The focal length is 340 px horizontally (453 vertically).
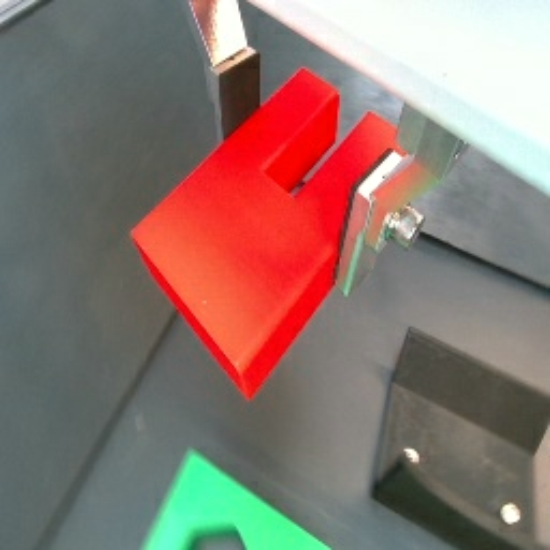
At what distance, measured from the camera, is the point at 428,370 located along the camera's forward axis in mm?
290

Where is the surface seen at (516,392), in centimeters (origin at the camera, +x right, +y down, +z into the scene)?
(20.3, 7.0, 27.2)

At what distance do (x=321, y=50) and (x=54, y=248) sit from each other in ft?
1.054

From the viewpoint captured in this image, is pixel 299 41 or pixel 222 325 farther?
pixel 299 41

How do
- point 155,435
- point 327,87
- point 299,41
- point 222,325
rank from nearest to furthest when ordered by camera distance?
point 222,325 < point 327,87 < point 155,435 < point 299,41

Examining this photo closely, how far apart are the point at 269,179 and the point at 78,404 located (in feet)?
0.704

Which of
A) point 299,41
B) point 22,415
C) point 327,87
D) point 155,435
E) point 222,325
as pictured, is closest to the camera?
point 222,325

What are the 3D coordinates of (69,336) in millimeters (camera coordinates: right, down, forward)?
(-154, 34, 258)

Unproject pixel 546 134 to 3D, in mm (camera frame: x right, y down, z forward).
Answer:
(45, -17, 54)

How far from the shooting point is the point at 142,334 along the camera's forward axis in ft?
0.984

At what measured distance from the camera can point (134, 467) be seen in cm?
26.6

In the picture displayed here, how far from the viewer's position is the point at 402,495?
0.763 ft

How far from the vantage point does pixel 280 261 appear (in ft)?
0.420

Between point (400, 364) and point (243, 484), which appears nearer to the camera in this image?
point (243, 484)

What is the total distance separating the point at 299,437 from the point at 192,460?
0.097m

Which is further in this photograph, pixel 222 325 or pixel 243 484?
pixel 243 484

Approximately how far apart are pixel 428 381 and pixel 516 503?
0.292 ft

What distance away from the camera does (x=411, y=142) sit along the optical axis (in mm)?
103

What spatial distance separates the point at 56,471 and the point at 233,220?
0.217 m

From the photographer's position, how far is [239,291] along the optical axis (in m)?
0.123

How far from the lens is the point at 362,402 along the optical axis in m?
0.298

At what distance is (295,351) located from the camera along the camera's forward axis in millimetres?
318

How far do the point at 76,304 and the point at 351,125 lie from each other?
1.034ft
